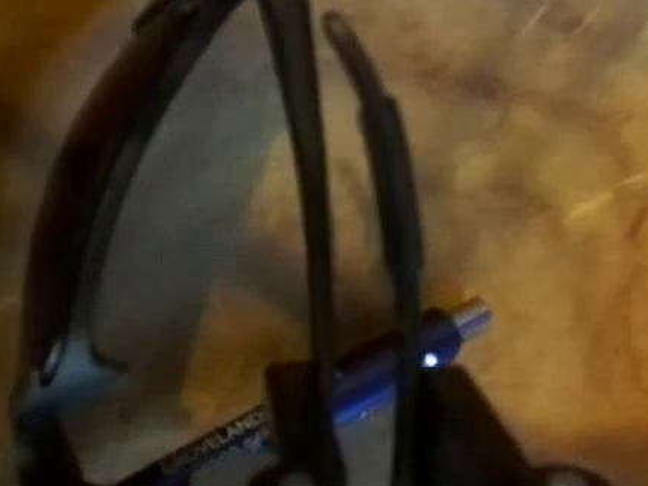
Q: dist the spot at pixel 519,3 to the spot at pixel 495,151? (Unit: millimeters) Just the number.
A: 28
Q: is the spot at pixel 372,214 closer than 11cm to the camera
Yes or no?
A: No.
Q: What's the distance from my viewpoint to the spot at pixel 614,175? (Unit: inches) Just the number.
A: 9.0
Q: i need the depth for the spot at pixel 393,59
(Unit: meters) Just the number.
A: 0.203
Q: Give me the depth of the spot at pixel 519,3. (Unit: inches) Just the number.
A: 8.2
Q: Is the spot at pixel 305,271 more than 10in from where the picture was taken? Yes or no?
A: No.
